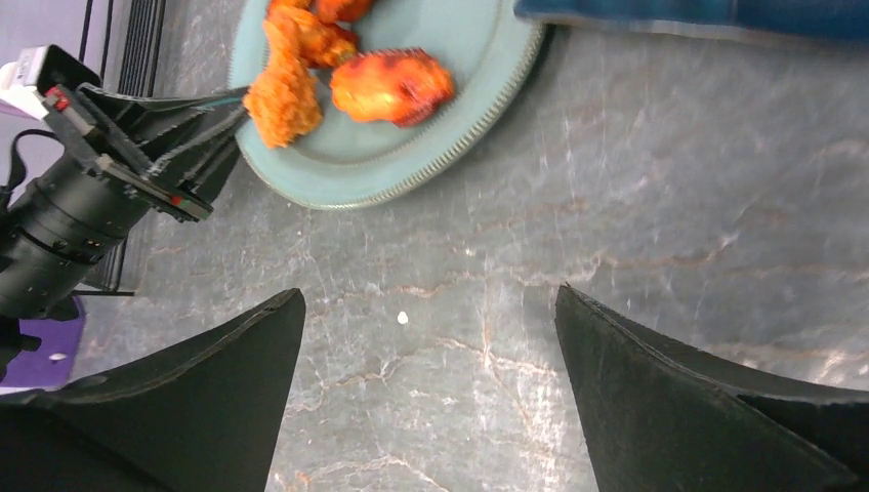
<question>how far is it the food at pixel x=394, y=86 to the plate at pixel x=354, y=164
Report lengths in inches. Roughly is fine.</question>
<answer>approximately 2 in</answer>
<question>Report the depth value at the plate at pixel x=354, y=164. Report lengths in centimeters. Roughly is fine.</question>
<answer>approximately 25 cm</answer>
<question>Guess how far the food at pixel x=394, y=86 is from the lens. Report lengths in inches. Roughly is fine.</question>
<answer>approximately 9 in</answer>
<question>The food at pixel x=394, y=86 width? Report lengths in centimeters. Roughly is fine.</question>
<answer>approximately 4 cm</answer>
